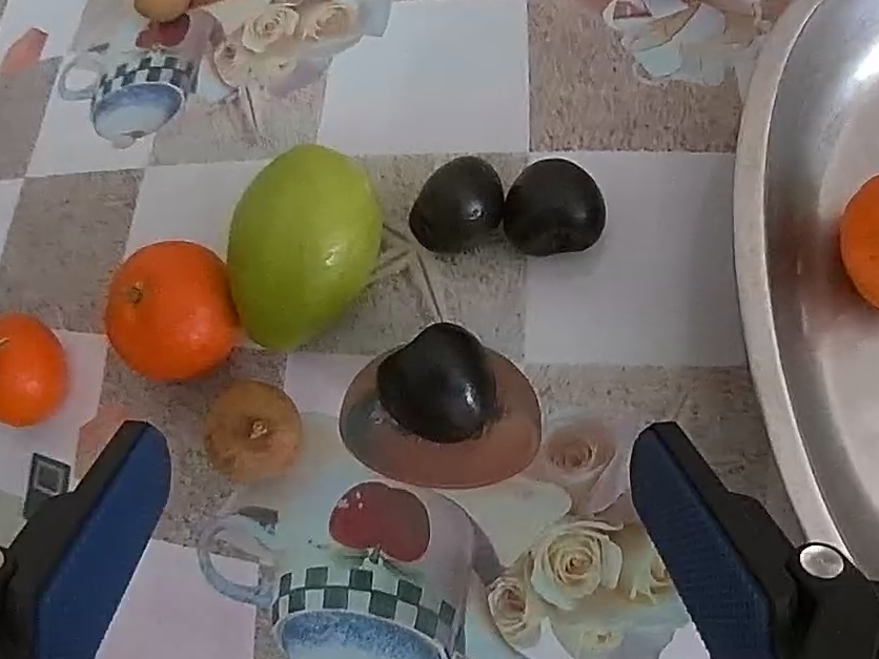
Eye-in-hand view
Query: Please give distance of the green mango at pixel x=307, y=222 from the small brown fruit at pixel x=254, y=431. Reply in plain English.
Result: It's about 5.3 cm.
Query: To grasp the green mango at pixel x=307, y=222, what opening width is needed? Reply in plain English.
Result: Best guess: 4.8 cm.
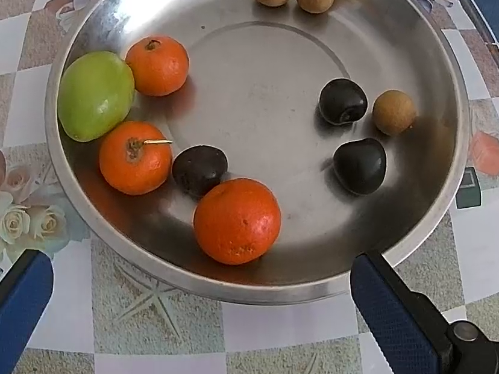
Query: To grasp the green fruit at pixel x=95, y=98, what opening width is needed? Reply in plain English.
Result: Best guess: 4.4 cm.
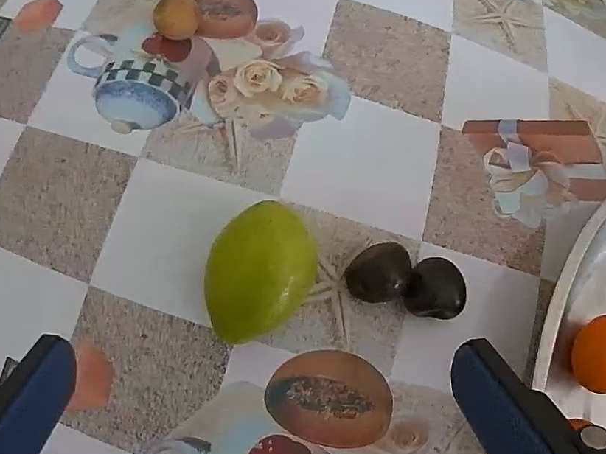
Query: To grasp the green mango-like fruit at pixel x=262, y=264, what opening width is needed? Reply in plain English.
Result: Best guess: 4.8 cm.
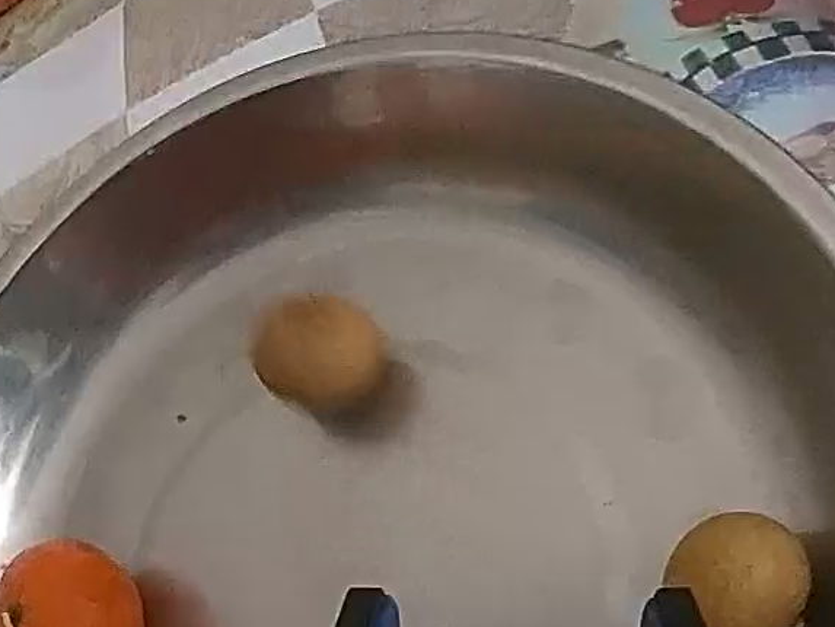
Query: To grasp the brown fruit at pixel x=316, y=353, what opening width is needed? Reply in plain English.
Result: Best guess: 2.8 cm.
